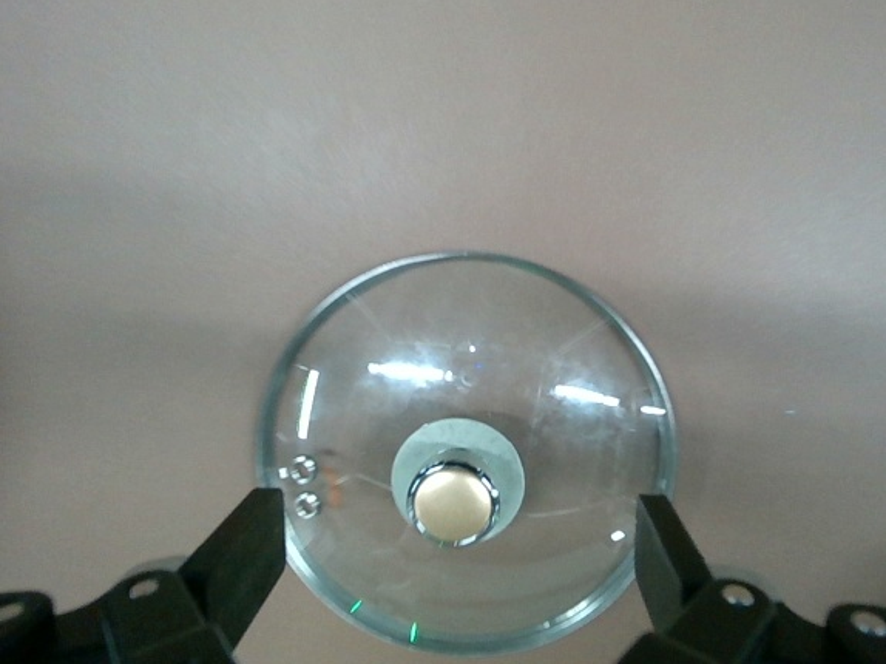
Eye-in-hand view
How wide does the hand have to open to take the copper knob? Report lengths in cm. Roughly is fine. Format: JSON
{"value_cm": 4}
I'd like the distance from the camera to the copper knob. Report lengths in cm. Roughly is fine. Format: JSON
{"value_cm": 29}
